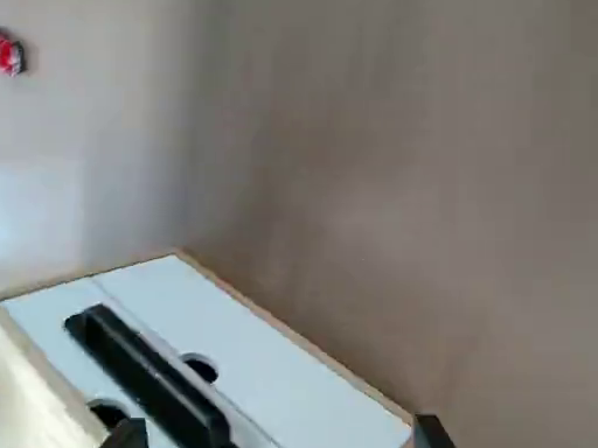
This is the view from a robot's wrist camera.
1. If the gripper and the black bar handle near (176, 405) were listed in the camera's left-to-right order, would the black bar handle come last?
no
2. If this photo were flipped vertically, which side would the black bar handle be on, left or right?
left
